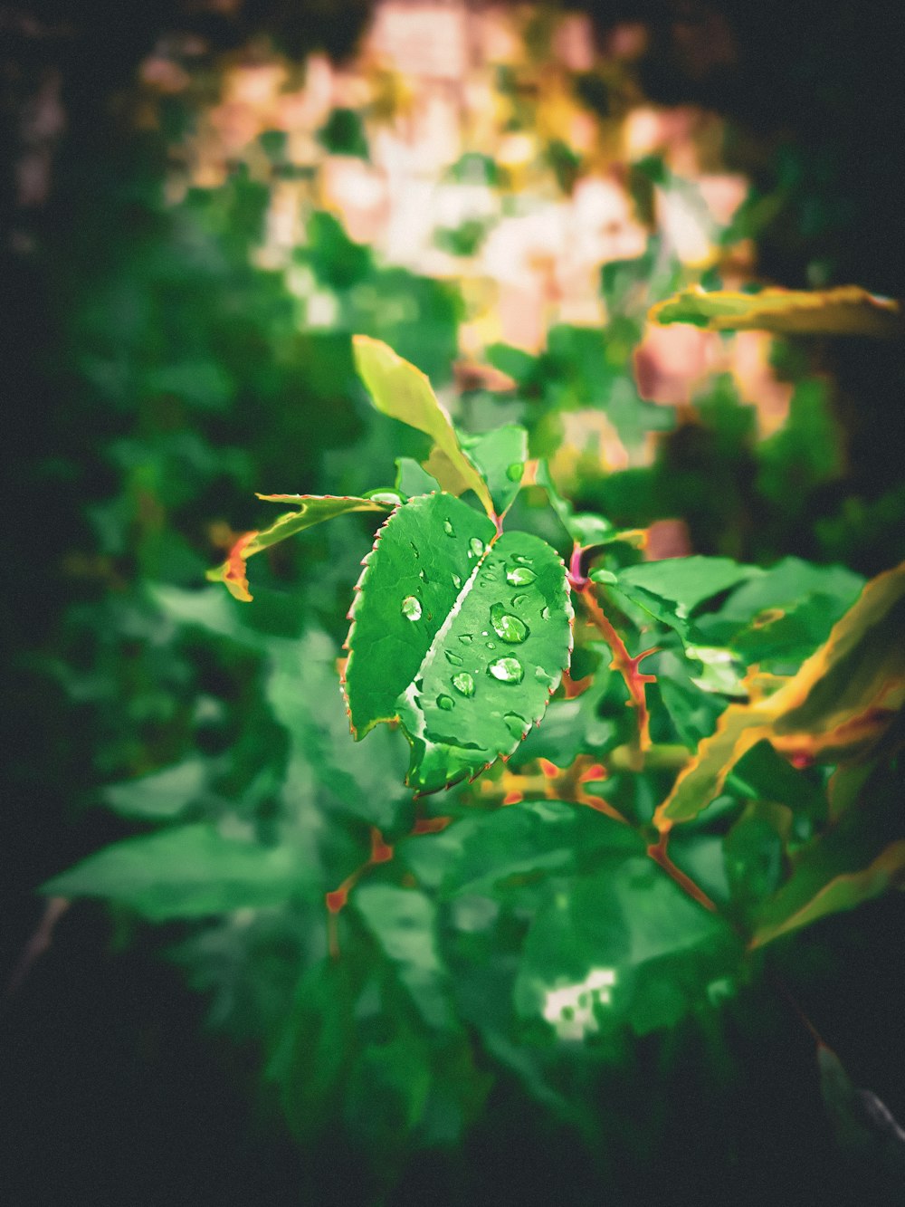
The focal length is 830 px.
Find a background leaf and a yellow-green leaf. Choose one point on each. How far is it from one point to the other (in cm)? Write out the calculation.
Background leaf: pixel (414, 407), depth ≈ 13.8 cm
Yellow-green leaf: pixel (281, 531), depth ≈ 12.6 cm
Difference across the image ≈ 2.9 cm
Depth difference = 13.8 - 12.6 = 1.2 cm
Straight-line distance = √(difference across the image² + depth difference²) = √(2.9² + 1.2²) = 3.1 cm
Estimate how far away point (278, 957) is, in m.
0.196
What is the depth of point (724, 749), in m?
0.134
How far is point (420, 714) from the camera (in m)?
0.107
